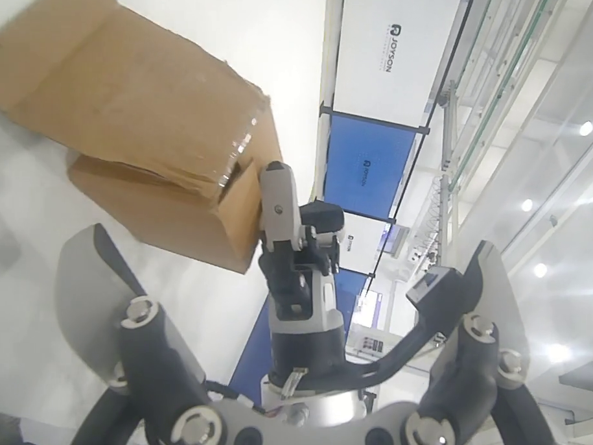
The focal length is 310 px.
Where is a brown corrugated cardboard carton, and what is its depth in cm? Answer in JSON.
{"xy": [173, 136], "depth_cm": 13.1}
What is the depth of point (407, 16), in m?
2.552
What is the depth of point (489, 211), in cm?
585.9
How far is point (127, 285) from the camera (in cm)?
8.8
